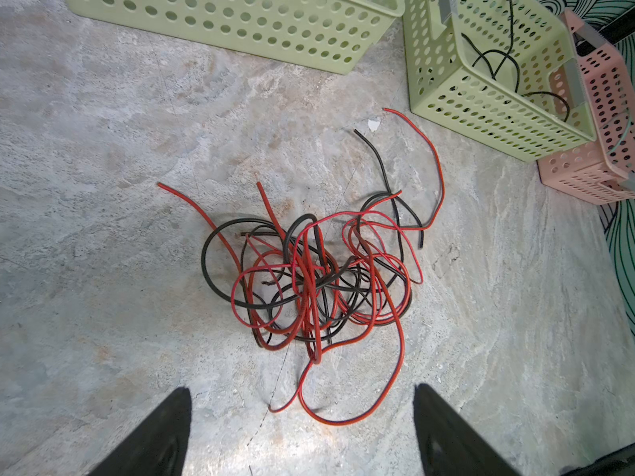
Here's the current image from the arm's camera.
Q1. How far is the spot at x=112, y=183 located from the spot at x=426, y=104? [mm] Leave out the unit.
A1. 358

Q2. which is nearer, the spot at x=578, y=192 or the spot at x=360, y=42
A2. spot at x=360, y=42

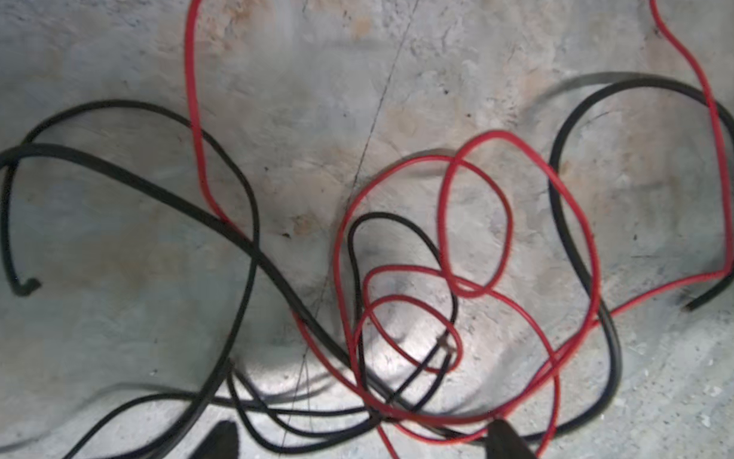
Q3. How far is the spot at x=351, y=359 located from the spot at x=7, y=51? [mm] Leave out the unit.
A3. 126

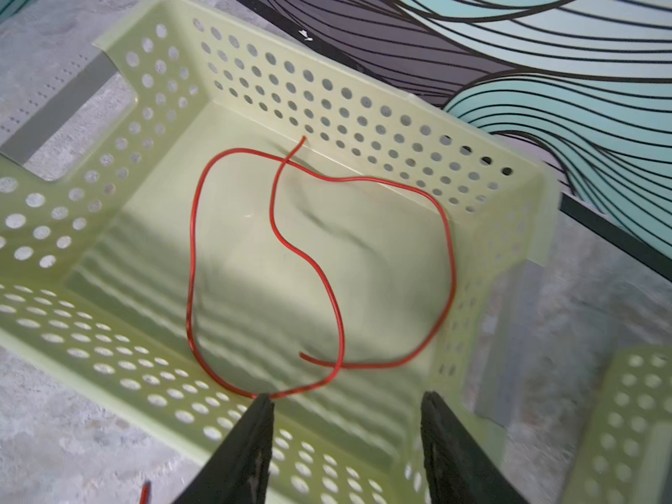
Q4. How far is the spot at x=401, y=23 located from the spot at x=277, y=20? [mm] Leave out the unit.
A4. 157

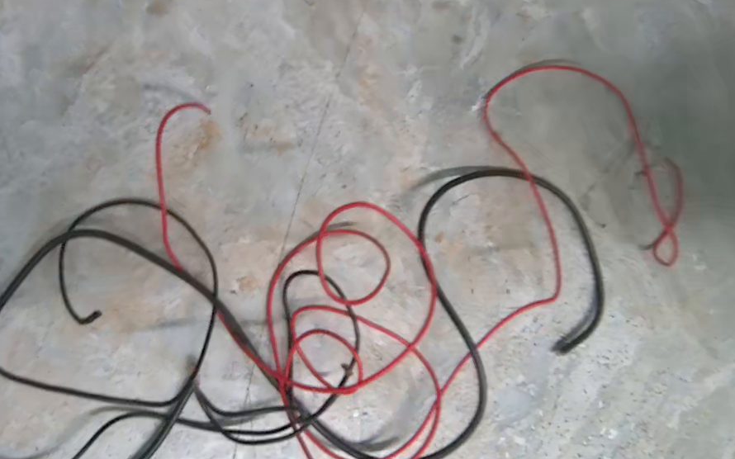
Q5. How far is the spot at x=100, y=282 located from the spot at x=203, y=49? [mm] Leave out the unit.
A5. 104

